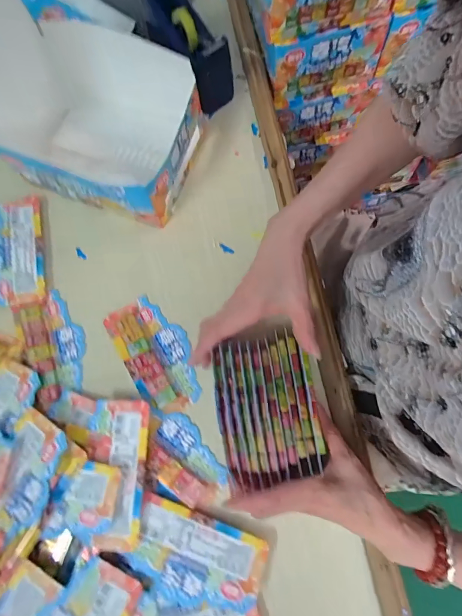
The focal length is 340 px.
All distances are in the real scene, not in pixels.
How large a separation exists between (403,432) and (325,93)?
49.2 cm

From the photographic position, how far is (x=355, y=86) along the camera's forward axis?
0.518 metres

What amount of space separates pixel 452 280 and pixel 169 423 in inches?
12.32

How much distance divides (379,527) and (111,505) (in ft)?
0.843

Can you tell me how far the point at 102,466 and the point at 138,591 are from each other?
125 mm

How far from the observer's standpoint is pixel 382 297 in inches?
10.74

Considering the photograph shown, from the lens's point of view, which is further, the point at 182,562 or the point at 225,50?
the point at 225,50

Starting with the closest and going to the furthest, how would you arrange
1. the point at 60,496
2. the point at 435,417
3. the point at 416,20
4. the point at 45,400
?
the point at 435,417
the point at 60,496
the point at 45,400
the point at 416,20

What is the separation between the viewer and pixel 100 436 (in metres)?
0.372

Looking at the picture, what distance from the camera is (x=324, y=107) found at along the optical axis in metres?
0.530

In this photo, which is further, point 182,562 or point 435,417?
point 182,562

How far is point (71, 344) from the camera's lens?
16.47 inches

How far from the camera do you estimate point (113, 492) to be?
348mm

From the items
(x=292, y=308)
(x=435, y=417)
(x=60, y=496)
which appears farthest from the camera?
(x=60, y=496)

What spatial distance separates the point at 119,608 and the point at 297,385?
0.917 feet

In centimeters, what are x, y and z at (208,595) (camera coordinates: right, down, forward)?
(-2.2, 28.0, 32.6)

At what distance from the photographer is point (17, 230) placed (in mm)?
447

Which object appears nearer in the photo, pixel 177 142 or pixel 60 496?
pixel 60 496

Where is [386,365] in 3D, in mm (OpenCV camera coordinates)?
(135, 50, 292)

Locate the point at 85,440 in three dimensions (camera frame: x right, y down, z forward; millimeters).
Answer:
(-160, 146, 374)

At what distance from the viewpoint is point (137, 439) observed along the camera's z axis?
0.365 meters

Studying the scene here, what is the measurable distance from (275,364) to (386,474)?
190 millimetres

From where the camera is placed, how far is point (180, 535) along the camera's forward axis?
0.346 metres
